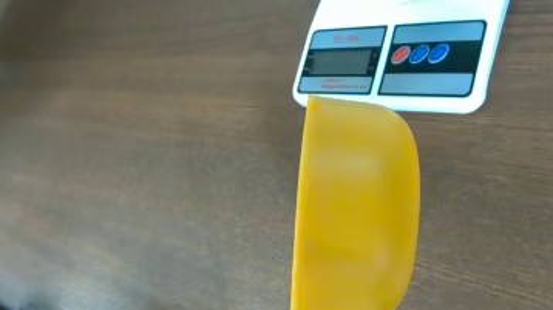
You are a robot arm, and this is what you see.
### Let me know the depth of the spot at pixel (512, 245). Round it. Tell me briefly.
It's 28 cm away.

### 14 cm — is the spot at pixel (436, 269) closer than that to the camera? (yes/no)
no

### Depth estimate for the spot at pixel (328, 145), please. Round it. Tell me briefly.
I'd estimate 11 cm.

